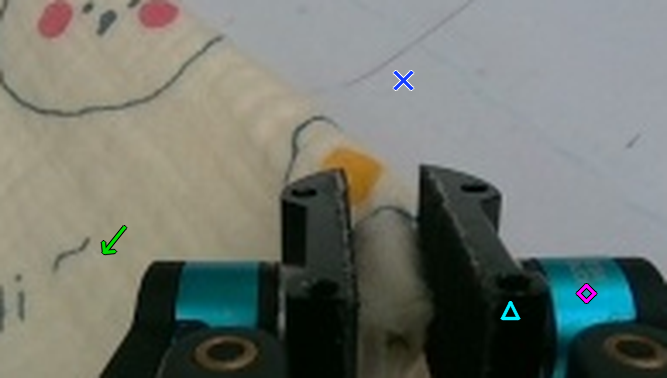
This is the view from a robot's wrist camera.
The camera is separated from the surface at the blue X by 7 inches.
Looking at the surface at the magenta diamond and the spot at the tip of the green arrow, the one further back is the spot at the tip of the green arrow.
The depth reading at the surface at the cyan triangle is 3 inches.
